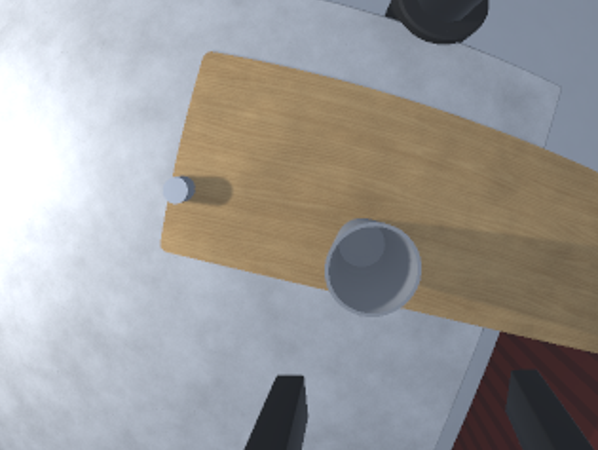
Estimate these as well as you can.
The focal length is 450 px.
Tell me the distance between the cap located at <179, 188> and the cup located at <373, 268>.

198 mm

Say whether the cup located at <373, 268> is located less than 800 mm from the camera that shot this. Yes or no?

Yes

Say the depth of the cap located at <179, 188>.

414 mm

I want to know how far pixel <31, 112> is from the camera.

438 mm

Please tell me the depth of pixel <498, 228> as seen from the camera.

426 mm

distance camera pixel <517, 162>

415 mm

what depth is pixel <29, 243> at

459 mm

